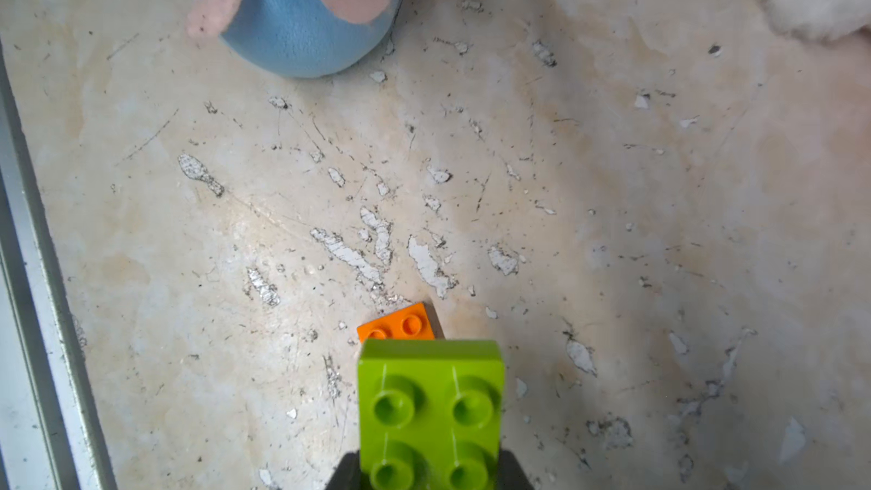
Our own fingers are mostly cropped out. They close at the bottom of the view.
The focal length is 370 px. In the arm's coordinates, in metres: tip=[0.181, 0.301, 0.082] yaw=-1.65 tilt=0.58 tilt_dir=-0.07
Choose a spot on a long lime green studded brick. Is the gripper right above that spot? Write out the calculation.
Long lime green studded brick: at (427, 385)
Going straight down, the gripper lands at: (417, 472)
Error right in the image ≈ 0.002 m
Error up in the image ≈ 0.024 m
Image right, in the arm's axes = (cos(yaw), sin(yaw)) = (cos(-1.65), sin(-1.65)) = (-0.079, -0.997)
Image up, in the arm's axes = (-sin(yaw), cos(yaw)) = (0.997, -0.079)
Move = error right * image right + error up * image up = 0.002 * (-0.079, -0.997) + 0.024 * (0.997, -0.079) = (0.024, -0.004) m
Target = tip + move = (0.181, 0.301) + (0.024, -0.004) = (0.205, 0.297) m
Length of the move = sqrt(0.024^2 + (-0.004)^2) = 0.024 m
Lined up (within 0.02 m)? 0.024 >= 0.02, so no
